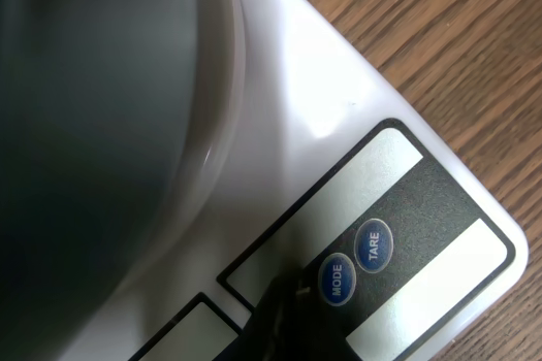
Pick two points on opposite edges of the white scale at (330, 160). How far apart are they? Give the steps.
Real span ~ 9.2 cm
Edges: (195, 182), (487, 308)
Span in the image = sqrt((487 - 195)**2 + (308 - 182)**2) = 318 px
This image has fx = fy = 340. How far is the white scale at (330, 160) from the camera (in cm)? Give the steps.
Distance = focal length * real span / span in the image = 340 * 9.2 / 318 = 9.8 cm
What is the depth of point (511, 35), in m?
0.108
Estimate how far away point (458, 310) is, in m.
0.096
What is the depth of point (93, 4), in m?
0.097
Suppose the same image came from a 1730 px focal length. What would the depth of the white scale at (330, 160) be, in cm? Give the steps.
Distance = focal length * real span / span in the image = 1730 * 9.2 / 318 = 50.1 cm
